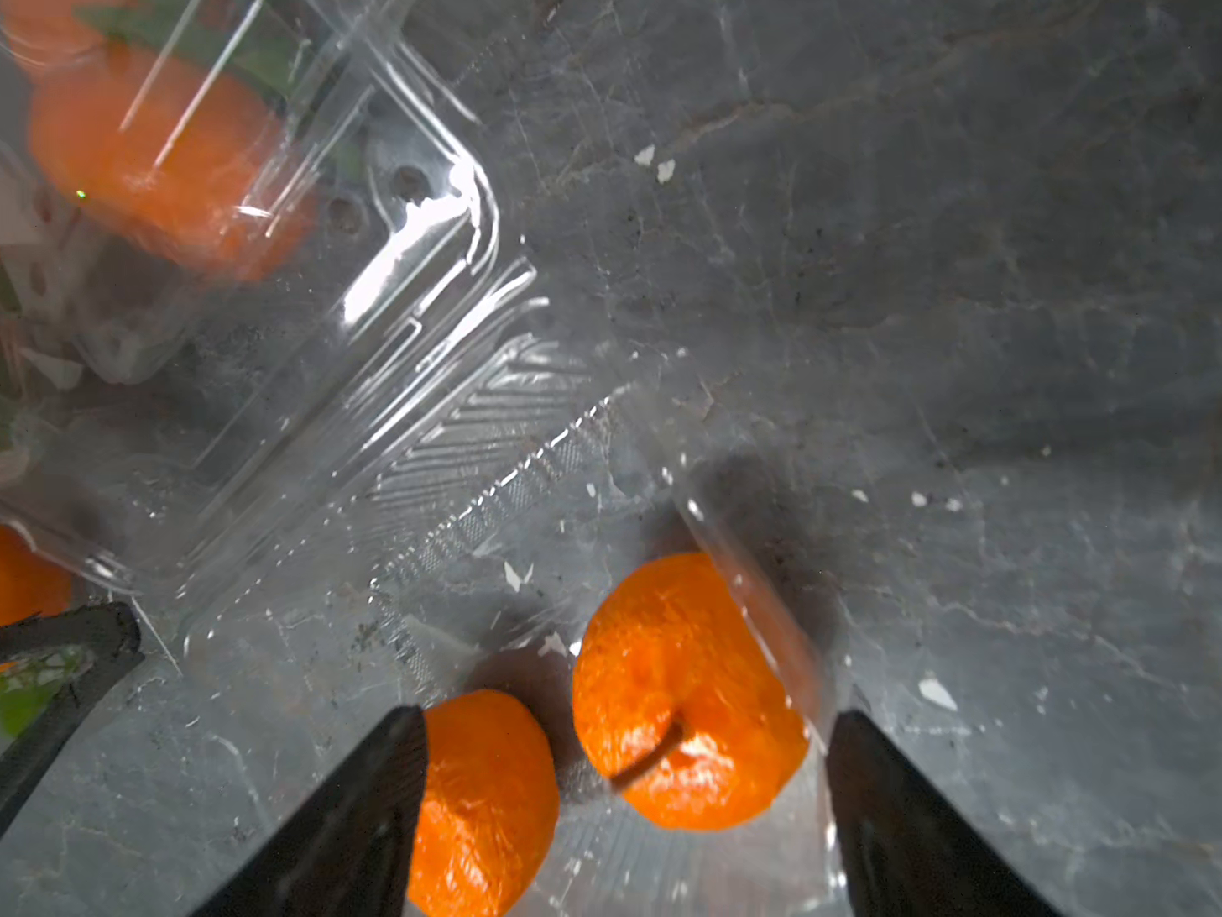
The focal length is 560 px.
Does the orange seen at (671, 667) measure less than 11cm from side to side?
yes
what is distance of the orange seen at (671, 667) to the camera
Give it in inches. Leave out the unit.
5.0
